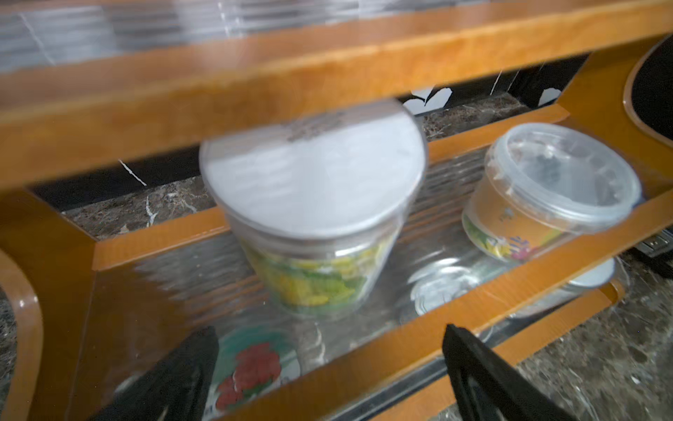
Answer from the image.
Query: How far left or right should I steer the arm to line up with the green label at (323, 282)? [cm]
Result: left: 0.3
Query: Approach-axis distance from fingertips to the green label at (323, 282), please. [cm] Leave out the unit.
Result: 0.8
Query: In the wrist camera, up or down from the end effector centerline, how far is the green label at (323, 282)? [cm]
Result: up: 2.0
